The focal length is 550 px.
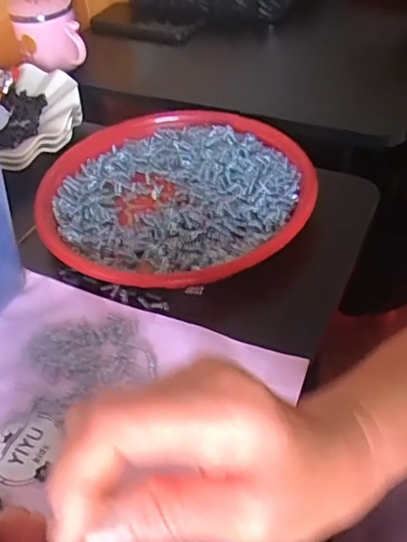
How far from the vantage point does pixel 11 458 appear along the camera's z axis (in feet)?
1.099

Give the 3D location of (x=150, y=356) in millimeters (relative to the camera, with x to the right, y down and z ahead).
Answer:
(-37, 59, 379)

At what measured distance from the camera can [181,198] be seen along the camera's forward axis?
498 mm

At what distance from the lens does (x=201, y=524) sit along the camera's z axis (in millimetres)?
199

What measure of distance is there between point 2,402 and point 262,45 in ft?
2.144

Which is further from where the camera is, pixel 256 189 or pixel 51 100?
pixel 51 100

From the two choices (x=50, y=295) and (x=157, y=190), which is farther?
(x=157, y=190)

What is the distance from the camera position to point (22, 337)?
1.309 feet

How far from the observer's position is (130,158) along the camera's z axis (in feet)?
1.777

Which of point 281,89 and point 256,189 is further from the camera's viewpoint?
point 281,89

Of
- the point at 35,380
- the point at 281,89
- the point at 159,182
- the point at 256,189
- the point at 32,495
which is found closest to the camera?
the point at 32,495

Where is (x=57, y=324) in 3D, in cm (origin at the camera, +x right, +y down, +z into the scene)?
(-10.9, 4.0, 40.6)

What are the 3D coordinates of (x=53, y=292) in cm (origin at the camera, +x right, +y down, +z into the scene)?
(-11.8, 1.7, 42.8)

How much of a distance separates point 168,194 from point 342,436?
1.056 ft

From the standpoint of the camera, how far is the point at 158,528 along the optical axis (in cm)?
20.4

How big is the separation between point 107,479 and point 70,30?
23.84 inches

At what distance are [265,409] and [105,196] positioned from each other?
0.353 metres

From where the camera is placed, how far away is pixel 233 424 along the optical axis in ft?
0.624

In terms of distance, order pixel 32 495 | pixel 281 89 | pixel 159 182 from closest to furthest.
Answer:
pixel 32 495
pixel 159 182
pixel 281 89

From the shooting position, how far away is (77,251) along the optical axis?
44.7cm

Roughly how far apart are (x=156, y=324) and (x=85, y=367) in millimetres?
59

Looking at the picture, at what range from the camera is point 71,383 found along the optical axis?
0.367 metres

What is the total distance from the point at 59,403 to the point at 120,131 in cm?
30.7
